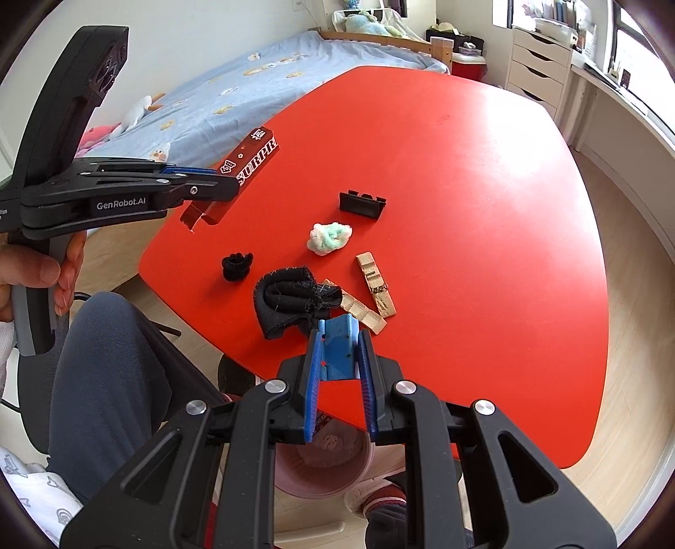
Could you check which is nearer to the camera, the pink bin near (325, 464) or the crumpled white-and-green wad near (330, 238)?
crumpled white-and-green wad
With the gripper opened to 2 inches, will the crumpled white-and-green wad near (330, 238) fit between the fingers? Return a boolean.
true
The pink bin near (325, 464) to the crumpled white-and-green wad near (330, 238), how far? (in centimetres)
52.9
